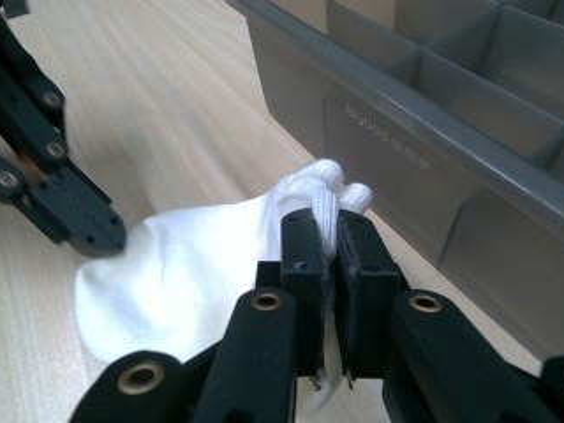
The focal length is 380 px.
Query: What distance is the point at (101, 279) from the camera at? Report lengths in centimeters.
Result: 15.6 centimeters
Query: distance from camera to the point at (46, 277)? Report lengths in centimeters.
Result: 18.7 centimeters
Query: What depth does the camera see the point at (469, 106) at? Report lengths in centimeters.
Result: 17.2 centimeters
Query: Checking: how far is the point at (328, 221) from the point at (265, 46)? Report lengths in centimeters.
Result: 12.5 centimeters
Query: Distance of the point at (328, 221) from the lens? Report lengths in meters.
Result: 0.094 meters
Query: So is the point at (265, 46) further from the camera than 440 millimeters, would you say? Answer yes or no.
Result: No
